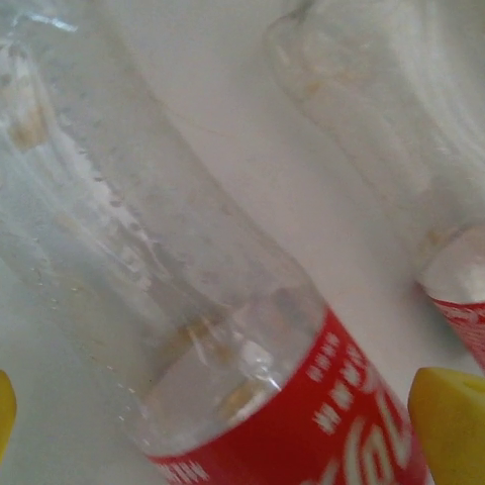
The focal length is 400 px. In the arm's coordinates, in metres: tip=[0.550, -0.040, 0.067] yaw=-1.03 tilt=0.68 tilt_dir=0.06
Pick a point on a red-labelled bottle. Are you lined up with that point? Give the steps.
Red-labelled bottle: pixel (204, 293)
Going straight down, the gripper lands at: (211, 389)
Error right in the picture ~ 0.013 m
Error up in the picture ~ 0.024 m
Picture right, in the arm's axes = (cos(yaw), sin(yaw)) = (cos(-1.03), sin(-1.03)) = (0.515, -0.857)
Picture up, in the arm's axes = (-sin(yaw), cos(yaw)) = (0.857, 0.515)
Move = error right * picture right + error up * picture up = 0.013 * (0.515, -0.857) + 0.024 * (0.857, 0.515) = (0.027, 0.001) m
Target = tip + move = (0.550, -0.040) + (0.027, 0.001) = (0.577, -0.039) m
Length of the move = sqrt(0.027**2 + 0.001**2) = 0.027 m
Lined up (within 0.02 m)? 0.027 >= 0.02, so no
